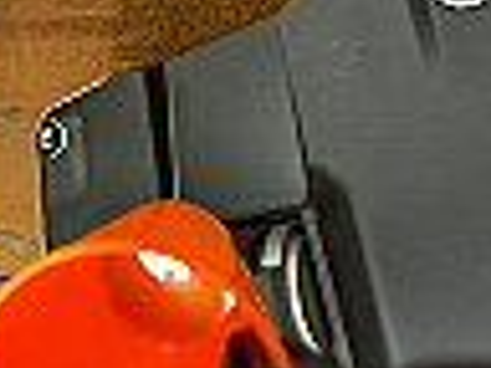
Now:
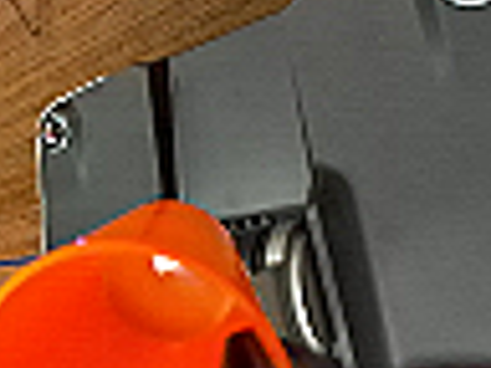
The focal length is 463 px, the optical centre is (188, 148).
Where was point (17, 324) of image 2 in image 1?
on the gripper
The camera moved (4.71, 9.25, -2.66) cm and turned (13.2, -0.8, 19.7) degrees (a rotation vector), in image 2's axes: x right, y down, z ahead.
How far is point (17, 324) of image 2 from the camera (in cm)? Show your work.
Same point in image 1: it moves with the camera, so can't triangulate
Estimated depth ≈ 13.6 cm
